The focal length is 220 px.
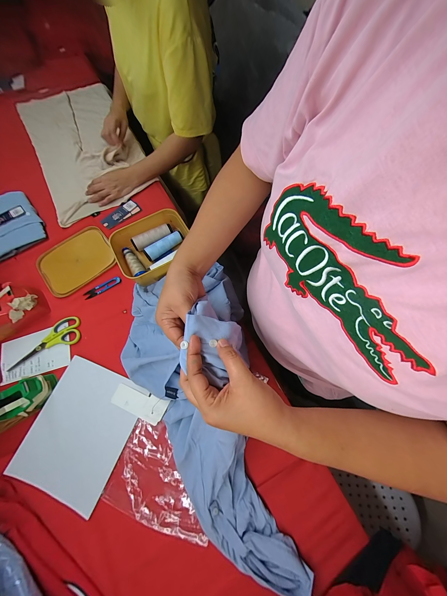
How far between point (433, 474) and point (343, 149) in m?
0.333

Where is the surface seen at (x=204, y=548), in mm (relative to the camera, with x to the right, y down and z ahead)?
(-35, 465, 408)

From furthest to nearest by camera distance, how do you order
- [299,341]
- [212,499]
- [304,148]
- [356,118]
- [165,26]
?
[165,26] → [212,499] → [299,341] → [304,148] → [356,118]

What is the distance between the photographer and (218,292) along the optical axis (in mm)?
561

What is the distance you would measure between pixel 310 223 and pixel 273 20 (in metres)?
0.914

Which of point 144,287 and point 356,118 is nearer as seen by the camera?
point 356,118

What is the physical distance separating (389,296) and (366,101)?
0.472ft

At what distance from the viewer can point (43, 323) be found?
0.573 metres

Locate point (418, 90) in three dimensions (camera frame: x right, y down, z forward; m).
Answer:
(0.119, -0.126, 0.134)

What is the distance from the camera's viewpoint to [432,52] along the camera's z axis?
0.418ft

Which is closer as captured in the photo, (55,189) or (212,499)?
(212,499)

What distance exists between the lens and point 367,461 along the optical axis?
0.772 feet

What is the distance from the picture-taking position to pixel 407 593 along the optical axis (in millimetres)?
334

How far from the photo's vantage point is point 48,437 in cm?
46.7

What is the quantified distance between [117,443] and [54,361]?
25.0 centimetres

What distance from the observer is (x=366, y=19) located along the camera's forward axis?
149 mm

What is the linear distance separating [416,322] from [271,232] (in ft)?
0.519

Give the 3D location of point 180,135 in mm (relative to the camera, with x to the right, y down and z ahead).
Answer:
(-125, -469, 635)

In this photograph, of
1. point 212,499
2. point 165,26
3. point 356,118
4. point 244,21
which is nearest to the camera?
point 356,118

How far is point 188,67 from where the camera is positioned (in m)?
0.525

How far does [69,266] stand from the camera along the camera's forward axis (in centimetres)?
63.0

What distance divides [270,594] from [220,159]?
1207 mm

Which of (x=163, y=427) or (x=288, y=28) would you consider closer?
(x=163, y=427)
